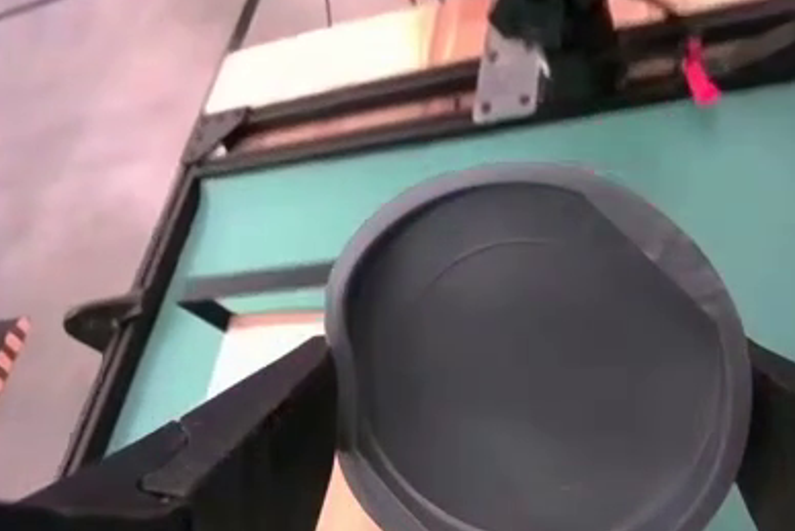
Q1. How long is a straight line from the fingertips to the can located at (535, 378)?
A1. Straight-line range from the fingertips to the can located at (535, 378): 7 millimetres.

